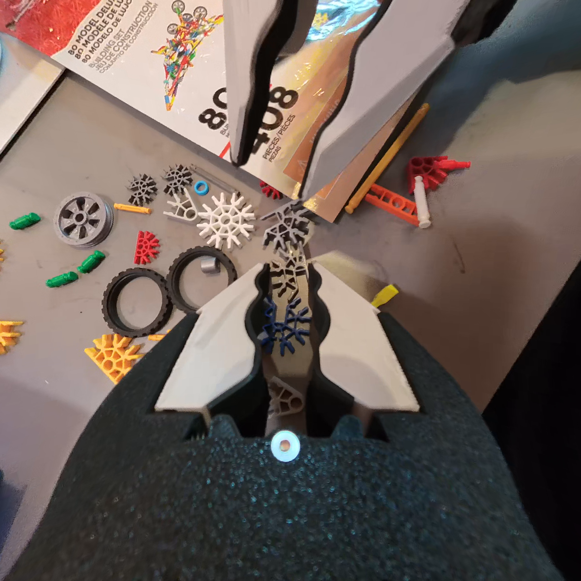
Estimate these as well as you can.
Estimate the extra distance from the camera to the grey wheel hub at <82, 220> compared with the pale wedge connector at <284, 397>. ~27 mm
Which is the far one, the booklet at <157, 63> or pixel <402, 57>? The booklet at <157, 63>
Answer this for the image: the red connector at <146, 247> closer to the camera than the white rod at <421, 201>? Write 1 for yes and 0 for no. 0
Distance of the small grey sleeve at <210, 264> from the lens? ~149 mm
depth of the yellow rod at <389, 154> ~152 mm
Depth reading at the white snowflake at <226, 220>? ~161 mm
